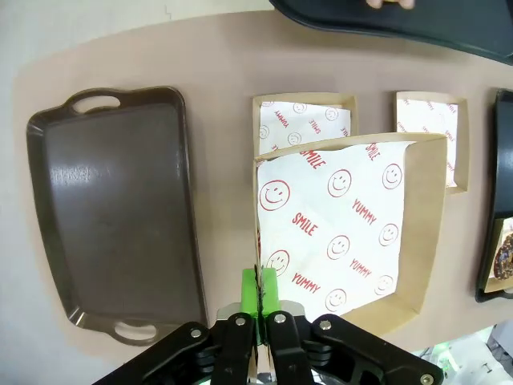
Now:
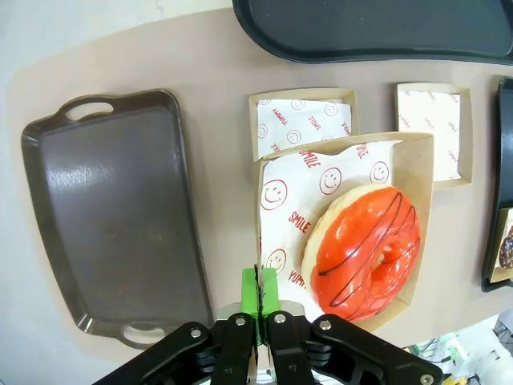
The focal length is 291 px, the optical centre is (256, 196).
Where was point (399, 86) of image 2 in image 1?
[398, 94]
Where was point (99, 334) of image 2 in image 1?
[91, 328]
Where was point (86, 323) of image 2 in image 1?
[78, 316]
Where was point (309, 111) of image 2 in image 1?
[310, 114]
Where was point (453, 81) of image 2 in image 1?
[451, 91]
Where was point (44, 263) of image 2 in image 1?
[40, 254]
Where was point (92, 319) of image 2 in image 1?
[84, 313]
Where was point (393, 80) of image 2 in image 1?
[392, 88]
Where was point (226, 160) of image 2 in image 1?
[227, 159]
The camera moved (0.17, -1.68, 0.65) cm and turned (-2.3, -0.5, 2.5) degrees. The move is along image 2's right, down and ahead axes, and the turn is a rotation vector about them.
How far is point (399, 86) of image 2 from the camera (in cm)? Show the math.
Match in image 1: (398, 94)
Lens distortion: too large to triangulate
Estimated depth ≈ 34.3 cm
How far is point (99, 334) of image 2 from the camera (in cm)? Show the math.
Match in image 1: (91, 328)
Lens distortion: too large to triangulate
Estimated depth ≈ 44.5 cm
